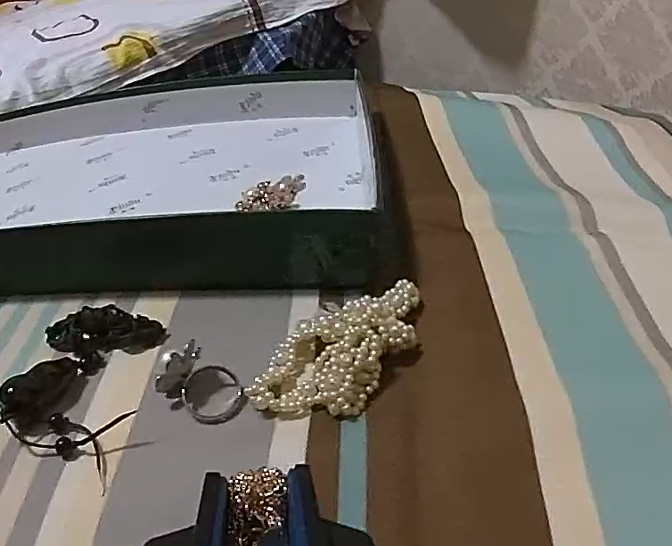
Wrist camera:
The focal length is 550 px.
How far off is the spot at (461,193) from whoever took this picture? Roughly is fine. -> 11 inches.
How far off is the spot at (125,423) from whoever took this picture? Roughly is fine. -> 6 inches.
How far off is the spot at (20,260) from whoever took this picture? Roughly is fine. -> 8 inches.
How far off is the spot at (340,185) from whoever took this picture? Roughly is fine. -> 12 inches.
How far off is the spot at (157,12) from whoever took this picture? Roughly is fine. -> 33 inches.
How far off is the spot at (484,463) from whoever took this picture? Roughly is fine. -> 6 inches.
